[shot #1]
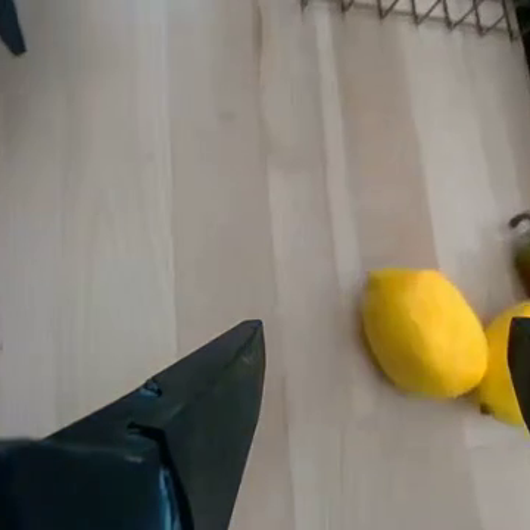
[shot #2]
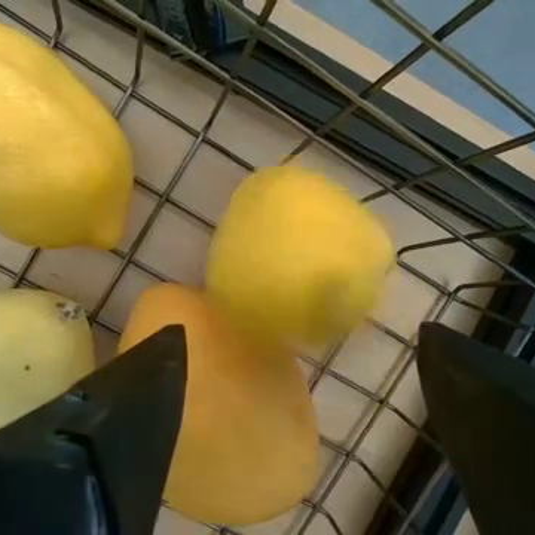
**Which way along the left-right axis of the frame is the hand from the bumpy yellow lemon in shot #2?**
right

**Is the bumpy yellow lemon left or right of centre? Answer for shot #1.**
right

